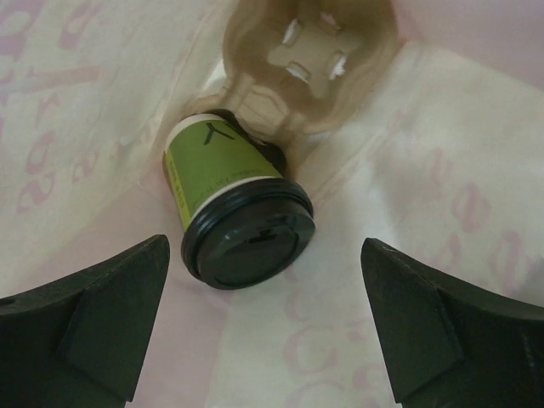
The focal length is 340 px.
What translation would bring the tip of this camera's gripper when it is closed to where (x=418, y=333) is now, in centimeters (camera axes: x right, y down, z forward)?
(4.5, 1.8, -5.6)

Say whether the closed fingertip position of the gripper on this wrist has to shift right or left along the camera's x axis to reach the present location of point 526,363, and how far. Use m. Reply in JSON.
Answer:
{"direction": "right", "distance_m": 0.047}

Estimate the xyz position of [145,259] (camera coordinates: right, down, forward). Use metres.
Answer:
(-0.045, 0.021, 0.121)

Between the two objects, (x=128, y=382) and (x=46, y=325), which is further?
(x=128, y=382)

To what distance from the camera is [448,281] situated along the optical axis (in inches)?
3.68

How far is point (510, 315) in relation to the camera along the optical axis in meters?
0.06

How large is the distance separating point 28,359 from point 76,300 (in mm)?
17

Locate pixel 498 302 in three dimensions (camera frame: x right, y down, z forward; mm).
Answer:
(54, 23, 78)

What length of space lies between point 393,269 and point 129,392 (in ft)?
0.32

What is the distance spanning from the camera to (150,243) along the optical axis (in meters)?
0.13

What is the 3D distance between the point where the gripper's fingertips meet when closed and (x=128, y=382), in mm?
72

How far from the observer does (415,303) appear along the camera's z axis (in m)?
0.10

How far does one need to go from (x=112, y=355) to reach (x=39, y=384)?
2.9 cm

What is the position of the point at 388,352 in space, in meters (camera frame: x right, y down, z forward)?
(0.041, 0.052, 0.116)

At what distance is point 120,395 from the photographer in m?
0.10

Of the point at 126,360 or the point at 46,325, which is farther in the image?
the point at 126,360

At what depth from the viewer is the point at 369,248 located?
13.8 centimetres

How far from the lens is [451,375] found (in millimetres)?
77

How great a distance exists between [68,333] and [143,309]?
4.5 cm

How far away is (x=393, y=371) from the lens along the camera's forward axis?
11.1 cm

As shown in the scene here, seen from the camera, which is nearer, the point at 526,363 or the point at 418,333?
the point at 526,363

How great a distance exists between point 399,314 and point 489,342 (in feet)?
0.14

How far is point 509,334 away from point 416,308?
0.04 m

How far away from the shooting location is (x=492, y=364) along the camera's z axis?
0.207ft
